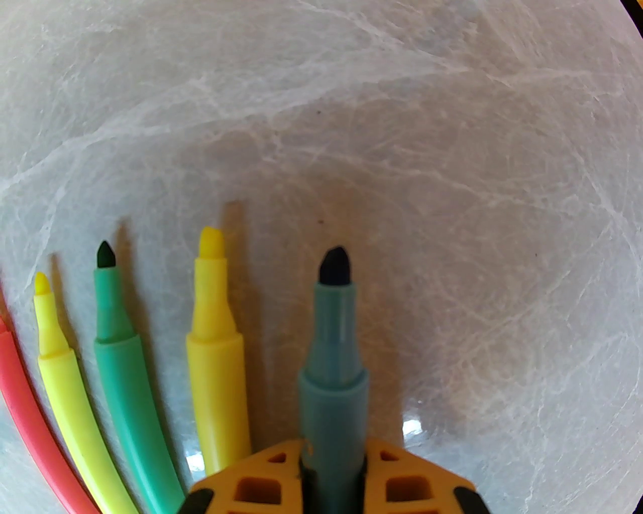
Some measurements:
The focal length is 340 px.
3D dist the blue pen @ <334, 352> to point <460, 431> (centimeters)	6.1
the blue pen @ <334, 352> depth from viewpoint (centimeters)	6.7
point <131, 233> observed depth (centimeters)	8.2
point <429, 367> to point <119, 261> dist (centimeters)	9.4
